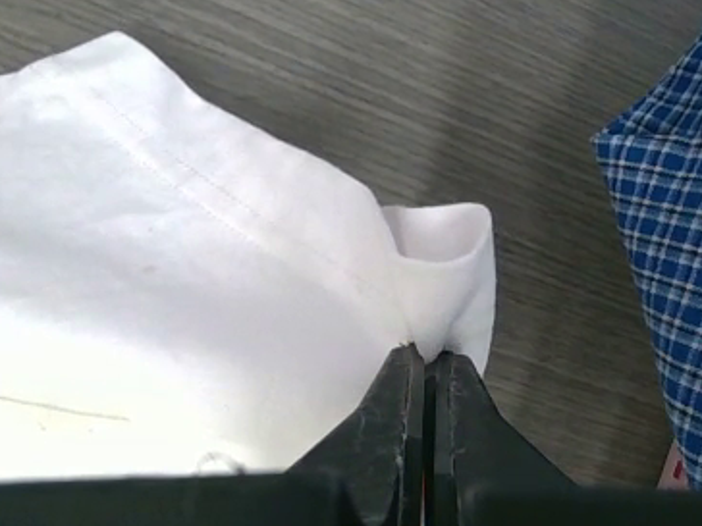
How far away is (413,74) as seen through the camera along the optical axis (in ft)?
0.833

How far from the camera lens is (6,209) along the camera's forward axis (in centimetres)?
22.3

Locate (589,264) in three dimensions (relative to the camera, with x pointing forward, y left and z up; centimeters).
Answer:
(26.6, -8.6, -0.1)

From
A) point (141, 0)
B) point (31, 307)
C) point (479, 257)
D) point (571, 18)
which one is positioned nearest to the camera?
point (479, 257)

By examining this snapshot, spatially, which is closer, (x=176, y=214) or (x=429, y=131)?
(x=176, y=214)

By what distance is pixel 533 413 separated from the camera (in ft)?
0.864

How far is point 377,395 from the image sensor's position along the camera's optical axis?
0.379 ft

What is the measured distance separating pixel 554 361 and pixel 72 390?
0.157 m

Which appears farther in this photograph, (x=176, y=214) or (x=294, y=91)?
(x=294, y=91)

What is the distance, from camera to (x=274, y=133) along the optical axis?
9.73 inches

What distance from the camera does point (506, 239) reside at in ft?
0.854

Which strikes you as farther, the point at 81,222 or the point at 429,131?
the point at 429,131

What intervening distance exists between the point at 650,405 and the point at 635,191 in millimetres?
142

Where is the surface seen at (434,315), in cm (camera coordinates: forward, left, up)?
(14.4, -1.6, -1.0)

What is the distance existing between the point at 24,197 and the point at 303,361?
9.0cm

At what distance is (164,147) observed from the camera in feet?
0.740

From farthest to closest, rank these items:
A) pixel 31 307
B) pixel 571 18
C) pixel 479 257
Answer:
pixel 571 18, pixel 31 307, pixel 479 257

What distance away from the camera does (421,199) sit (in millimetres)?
255

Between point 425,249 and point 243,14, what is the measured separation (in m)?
0.126

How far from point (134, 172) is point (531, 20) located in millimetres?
142

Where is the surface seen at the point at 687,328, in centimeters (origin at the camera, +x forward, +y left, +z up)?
(13.6, -6.4, -1.2)

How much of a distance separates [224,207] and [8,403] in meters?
0.084

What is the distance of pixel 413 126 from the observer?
0.254 metres
